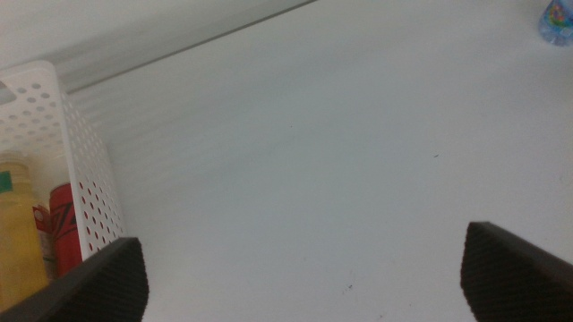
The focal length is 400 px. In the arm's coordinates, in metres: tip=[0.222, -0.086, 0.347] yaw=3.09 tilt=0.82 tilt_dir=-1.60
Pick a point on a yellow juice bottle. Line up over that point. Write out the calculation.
Yellow juice bottle: at (18, 241)
Where the gripper would land: below the image
Offset right in the image ≈ -0.284 m
Offset up in the image ≈ 0.086 m
Image right, in the arm's axes = (cos(yaw), sin(yaw)) = (cos(3.09), sin(3.09)) = (-0.999, 0.052)
Image up, in the arm's axes = (-sin(yaw), cos(yaw)) = (-0.052, -0.999)
Move = offset right · image right + offset up · image up = -0.284 · (-0.999, 0.052) + 0.086 · (-0.052, -0.999) = (0.279, -0.101) m
Target = tip + move = (0.222, -0.086) + (0.279, -0.101) = (0.501, -0.187) m
Length of the move = √(0.279² + (-0.101)²) = 0.297 m
Already lined up (within 0.02 m)? 0.297 ≥ 0.02, so no
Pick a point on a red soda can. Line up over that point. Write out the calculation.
Red soda can: at (64, 228)
Where the gripper would land: below the image
Offset right in the image ≈ -0.237 m
Offset up in the image ≈ 0.098 m
Image right, in the arm's axes = (cos(yaw), sin(yaw)) = (cos(3.09), sin(3.09)) = (-0.999, 0.052)
Image up, in the arm's axes = (-sin(yaw), cos(yaw)) = (-0.052, -0.999)
Move = offset right · image right + offset up · image up = -0.237 · (-0.999, 0.052) + 0.098 · (-0.052, -0.999) = (0.232, -0.110) m
Target = tip + move = (0.222, -0.086) + (0.232, -0.110) = (0.454, -0.196) m
Length of the move = √(0.232² + (-0.110)²) = 0.257 m
Already lined up (within 0.02 m)? 0.257 ≥ 0.02, so no
